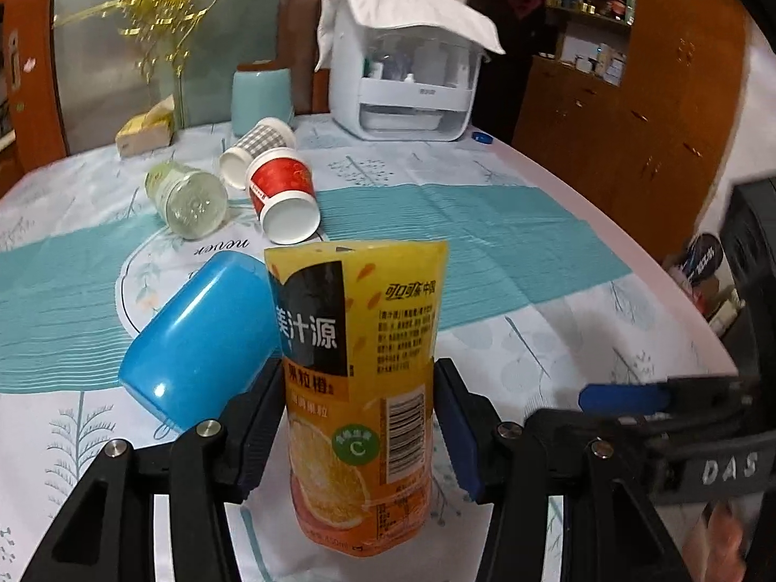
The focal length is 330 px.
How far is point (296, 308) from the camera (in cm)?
9.6
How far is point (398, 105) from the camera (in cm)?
48.4
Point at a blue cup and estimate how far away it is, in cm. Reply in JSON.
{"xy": [203, 349], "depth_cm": 14.8}
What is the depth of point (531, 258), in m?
0.322
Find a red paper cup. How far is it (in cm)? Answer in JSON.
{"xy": [280, 189], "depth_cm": 26.9}
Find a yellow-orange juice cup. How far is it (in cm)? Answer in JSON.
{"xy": [358, 308], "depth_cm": 9.1}
